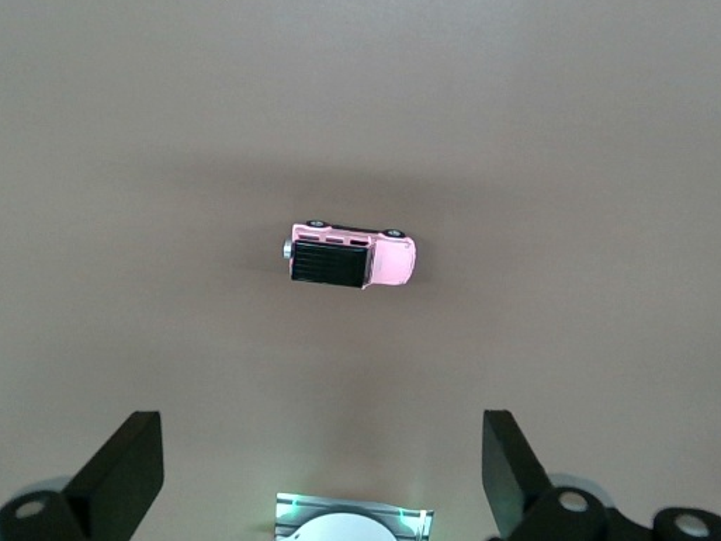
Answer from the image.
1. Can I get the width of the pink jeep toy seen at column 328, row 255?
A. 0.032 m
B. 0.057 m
B.
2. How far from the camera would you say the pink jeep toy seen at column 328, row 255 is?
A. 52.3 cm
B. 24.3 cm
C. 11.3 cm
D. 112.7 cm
A.
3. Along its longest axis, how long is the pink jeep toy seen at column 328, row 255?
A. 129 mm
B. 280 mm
A.
